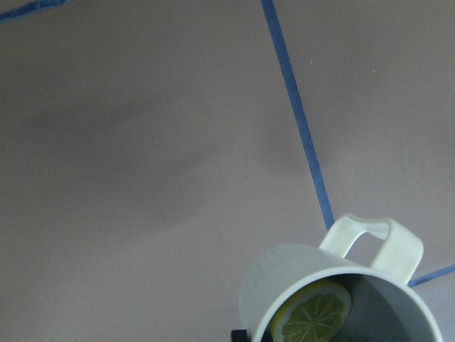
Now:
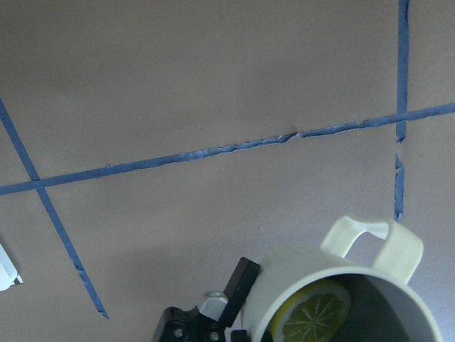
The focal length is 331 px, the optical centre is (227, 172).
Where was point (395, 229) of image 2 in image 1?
moved
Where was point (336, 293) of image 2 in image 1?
moved
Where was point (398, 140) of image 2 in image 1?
hidden
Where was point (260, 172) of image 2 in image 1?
out of view
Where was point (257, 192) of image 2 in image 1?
out of view
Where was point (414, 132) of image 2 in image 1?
hidden
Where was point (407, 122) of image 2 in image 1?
hidden
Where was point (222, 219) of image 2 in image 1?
out of view
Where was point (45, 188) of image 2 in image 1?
out of view
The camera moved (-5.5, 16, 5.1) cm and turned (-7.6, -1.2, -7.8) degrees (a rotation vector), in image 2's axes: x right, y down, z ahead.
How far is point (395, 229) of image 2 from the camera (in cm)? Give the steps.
In image 1: it moved, so can't triangulate
Depth by eye ≈ 22.2 cm
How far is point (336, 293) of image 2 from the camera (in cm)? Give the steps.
In image 1: it moved, so can't triangulate
Depth by eye ≈ 20.1 cm
